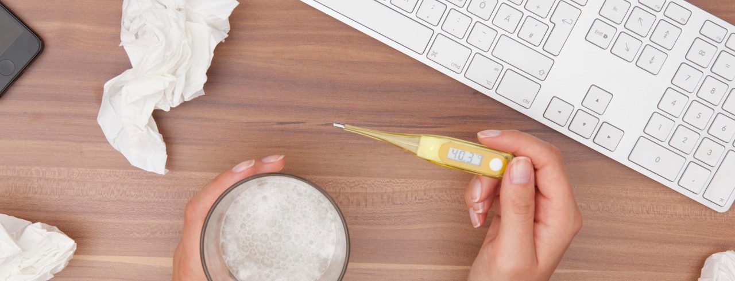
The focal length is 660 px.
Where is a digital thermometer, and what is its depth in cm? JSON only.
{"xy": [444, 151], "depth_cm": 40.6}
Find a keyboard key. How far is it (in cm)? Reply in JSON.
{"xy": [522, 57], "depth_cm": 46.7}
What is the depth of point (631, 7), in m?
0.465
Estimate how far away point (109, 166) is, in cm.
48.4
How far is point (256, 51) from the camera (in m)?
0.483
